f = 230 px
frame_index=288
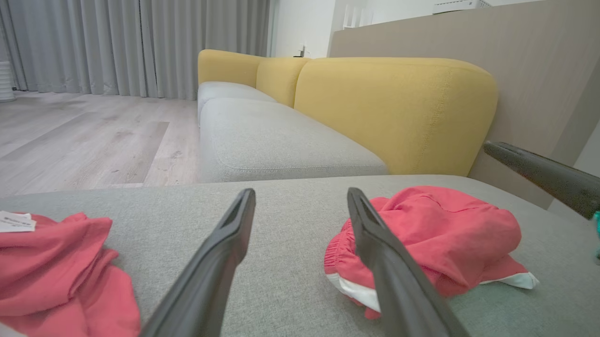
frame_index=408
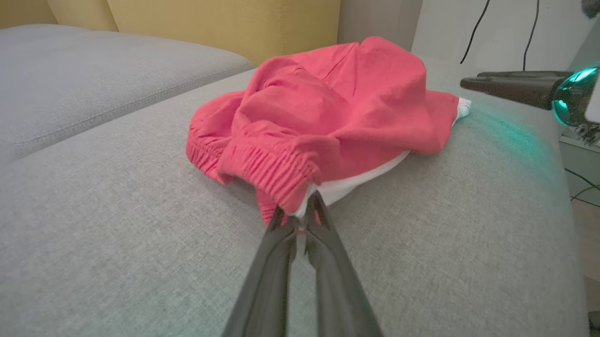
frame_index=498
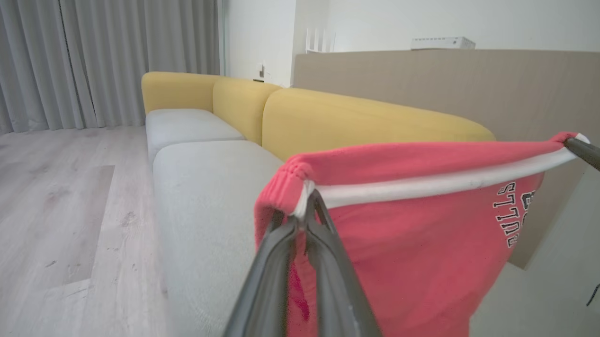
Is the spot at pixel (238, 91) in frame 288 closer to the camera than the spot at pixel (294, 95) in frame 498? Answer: Nope
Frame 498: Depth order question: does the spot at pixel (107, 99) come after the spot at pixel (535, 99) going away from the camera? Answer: Yep
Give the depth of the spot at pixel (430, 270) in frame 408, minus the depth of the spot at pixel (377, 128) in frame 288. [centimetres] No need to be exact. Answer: -74 cm
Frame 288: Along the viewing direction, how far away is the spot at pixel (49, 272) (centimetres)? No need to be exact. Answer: 15 cm
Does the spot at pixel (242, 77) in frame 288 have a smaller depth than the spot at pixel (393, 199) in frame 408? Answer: Nope
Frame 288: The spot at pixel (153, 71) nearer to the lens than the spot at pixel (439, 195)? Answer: Nope
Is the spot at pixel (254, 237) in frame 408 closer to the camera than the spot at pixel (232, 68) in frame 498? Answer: Yep
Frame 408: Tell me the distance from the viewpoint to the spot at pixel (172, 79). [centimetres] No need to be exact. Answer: 48 cm
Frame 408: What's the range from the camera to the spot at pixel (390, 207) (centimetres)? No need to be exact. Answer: 16 cm
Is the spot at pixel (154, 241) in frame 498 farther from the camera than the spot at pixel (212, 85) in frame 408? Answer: Yep
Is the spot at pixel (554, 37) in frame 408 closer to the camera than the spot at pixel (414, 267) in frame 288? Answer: Nope
